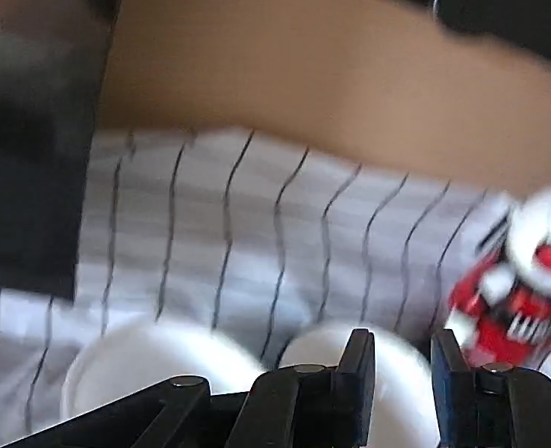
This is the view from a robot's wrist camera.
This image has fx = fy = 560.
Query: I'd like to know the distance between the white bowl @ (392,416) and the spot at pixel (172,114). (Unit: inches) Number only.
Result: 11.9
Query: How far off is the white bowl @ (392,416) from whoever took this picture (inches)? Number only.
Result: 17.2
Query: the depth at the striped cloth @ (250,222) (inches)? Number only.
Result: 19.0
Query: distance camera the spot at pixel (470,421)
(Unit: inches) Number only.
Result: 4.0
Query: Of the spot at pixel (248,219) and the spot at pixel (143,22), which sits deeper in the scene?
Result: spot at pixel (248,219)
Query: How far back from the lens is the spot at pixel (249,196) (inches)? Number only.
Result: 19.4
